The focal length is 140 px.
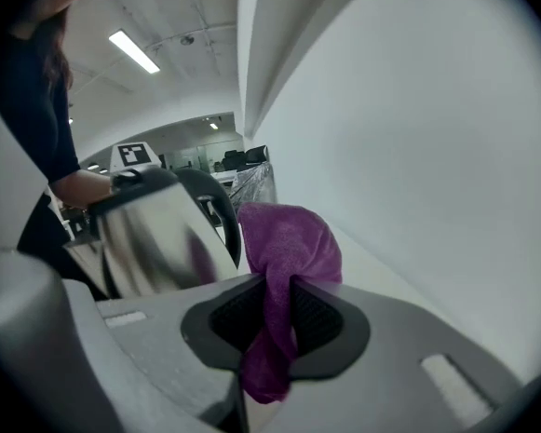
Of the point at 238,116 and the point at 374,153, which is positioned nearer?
the point at 374,153

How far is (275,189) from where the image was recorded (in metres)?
1.255

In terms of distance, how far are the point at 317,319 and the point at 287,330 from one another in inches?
1.60

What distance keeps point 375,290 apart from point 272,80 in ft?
3.488

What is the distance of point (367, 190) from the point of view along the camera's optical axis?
30.9cm

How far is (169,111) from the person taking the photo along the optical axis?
2129 millimetres

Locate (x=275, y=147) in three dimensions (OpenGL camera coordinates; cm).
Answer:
(3.4, 55.0, -103.8)

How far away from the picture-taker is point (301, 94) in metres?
0.453

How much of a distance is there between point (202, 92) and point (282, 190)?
2972mm

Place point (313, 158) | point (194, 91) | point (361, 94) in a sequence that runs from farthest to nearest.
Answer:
point (194, 91)
point (313, 158)
point (361, 94)

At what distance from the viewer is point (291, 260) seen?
0.334 feet

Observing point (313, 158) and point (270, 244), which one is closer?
point (270, 244)

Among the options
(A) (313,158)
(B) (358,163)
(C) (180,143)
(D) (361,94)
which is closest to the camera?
(D) (361,94)

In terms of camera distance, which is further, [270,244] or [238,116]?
[238,116]

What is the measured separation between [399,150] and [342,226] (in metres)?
0.299

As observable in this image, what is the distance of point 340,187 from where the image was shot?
412 mm

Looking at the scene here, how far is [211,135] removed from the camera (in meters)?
4.797

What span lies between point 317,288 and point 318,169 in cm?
51.1

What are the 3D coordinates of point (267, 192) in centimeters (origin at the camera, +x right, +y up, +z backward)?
(-2.5, 21.2, -120.9)

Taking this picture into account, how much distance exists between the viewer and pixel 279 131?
84.0 centimetres

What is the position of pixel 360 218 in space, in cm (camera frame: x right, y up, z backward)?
(25.4, -0.9, -35.2)

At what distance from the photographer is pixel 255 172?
125.8 centimetres

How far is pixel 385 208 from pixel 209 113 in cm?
335.1
